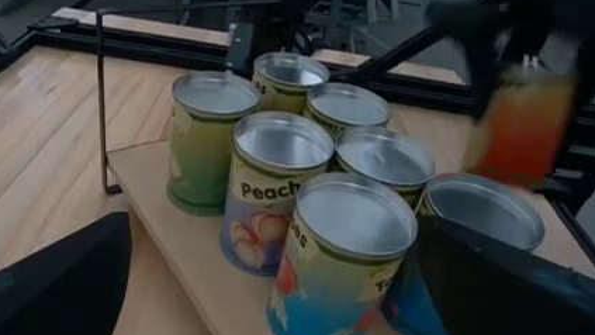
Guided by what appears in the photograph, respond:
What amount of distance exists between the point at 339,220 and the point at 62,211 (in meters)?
0.27

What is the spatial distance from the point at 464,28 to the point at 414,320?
0.726 feet

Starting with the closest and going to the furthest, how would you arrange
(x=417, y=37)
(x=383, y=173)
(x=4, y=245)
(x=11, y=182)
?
(x=383, y=173)
(x=4, y=245)
(x=11, y=182)
(x=417, y=37)

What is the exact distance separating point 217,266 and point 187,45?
496 mm

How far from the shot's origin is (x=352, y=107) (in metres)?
0.36

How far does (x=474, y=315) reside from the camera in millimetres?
91

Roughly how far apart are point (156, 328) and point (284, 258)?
124mm

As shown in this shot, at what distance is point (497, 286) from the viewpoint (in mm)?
85

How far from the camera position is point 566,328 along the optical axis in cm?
7.1

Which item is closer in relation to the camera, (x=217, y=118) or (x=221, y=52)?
(x=217, y=118)

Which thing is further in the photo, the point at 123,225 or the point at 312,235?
the point at 312,235

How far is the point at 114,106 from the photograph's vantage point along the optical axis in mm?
564

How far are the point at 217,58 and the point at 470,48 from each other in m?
0.44

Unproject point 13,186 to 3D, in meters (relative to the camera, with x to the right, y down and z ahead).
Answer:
(-0.269, 0.018, 0.402)

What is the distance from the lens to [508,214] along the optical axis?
0.29m

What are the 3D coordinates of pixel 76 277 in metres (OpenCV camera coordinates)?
(-0.037, 0.019, 0.073)

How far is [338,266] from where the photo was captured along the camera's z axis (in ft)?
0.81

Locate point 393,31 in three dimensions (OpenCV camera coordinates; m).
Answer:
(0.674, -0.973, 3.341)

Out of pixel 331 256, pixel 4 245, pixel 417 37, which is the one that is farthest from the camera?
pixel 417 37

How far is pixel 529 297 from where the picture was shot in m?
0.08

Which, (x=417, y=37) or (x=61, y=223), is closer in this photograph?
(x=61, y=223)

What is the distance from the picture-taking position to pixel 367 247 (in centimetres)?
24.3

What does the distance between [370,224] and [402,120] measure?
0.47 meters
